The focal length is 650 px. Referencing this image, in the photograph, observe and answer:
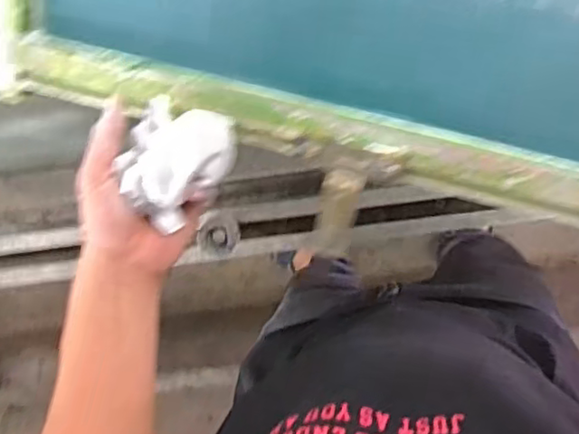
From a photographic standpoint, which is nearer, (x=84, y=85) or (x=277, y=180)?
(x=84, y=85)

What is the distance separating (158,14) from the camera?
1.743 ft

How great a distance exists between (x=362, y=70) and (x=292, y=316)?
12.41 inches

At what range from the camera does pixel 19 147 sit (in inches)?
26.70

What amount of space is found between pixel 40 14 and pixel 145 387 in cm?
31.9

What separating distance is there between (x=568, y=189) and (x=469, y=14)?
146 mm

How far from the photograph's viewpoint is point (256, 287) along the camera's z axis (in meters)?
1.56

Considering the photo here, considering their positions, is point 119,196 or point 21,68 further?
point 21,68

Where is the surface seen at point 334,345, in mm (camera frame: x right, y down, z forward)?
(35, 101, 504)

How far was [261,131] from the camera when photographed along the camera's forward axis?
20.21 inches

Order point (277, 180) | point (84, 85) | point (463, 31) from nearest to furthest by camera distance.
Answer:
1. point (463, 31)
2. point (84, 85)
3. point (277, 180)

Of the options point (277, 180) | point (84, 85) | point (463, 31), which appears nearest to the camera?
point (463, 31)

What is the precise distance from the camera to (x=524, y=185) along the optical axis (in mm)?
479

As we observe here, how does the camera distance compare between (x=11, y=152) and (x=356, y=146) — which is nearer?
(x=356, y=146)

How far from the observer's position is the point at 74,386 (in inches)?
17.89

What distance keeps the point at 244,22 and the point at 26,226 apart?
0.34m

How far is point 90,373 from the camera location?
457mm

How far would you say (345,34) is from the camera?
502 millimetres

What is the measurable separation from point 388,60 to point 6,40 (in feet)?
1.04

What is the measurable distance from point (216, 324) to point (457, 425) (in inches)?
47.59

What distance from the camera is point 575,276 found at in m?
1.51

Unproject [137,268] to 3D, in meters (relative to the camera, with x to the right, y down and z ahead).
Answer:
(-0.114, 0.038, 0.482)

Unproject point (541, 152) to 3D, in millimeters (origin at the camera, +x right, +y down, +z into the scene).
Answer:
(193, -49, 494)
